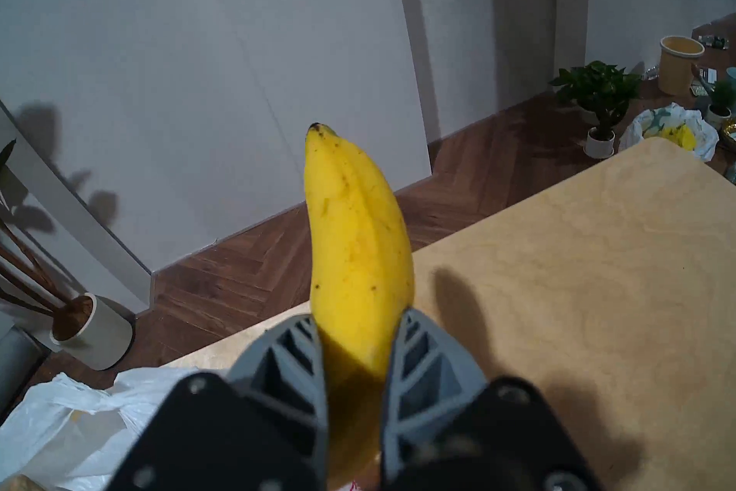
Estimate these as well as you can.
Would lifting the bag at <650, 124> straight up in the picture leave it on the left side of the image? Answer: no
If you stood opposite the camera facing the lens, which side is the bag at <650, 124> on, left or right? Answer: left
